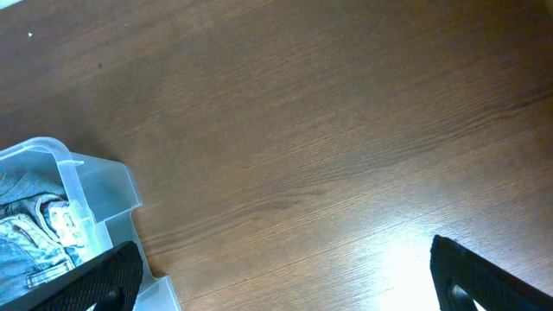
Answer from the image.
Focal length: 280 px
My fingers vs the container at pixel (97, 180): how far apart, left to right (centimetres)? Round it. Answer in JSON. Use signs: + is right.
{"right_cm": -19}
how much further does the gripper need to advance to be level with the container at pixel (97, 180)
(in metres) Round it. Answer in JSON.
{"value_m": 0.19}
